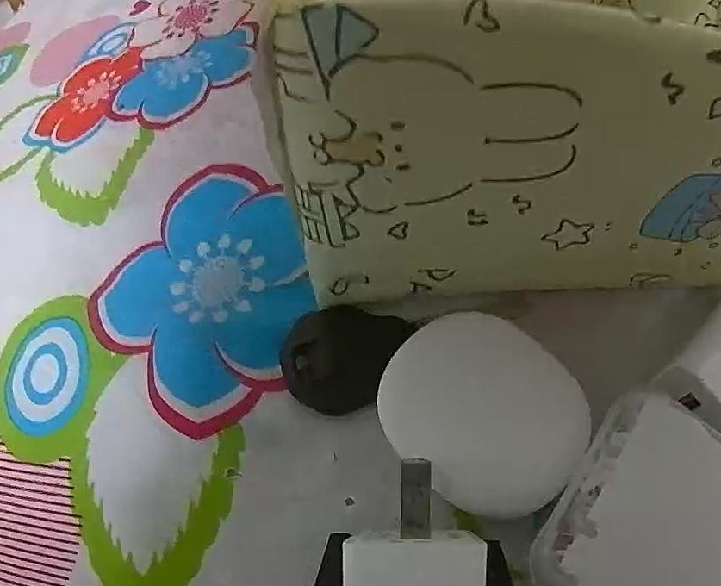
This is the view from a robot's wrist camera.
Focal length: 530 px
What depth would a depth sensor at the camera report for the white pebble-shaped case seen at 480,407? 124 mm
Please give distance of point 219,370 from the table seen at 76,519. 63 mm
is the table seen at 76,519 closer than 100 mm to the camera No
